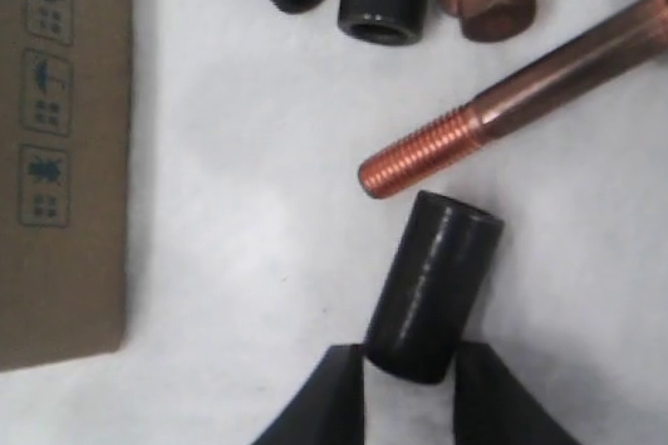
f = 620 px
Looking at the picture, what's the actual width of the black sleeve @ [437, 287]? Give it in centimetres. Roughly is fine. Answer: 2
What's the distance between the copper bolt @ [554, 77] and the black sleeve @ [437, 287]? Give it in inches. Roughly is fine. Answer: 2
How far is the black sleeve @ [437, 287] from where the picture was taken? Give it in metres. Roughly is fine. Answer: 0.12
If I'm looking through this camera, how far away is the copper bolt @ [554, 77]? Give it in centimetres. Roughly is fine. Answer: 12
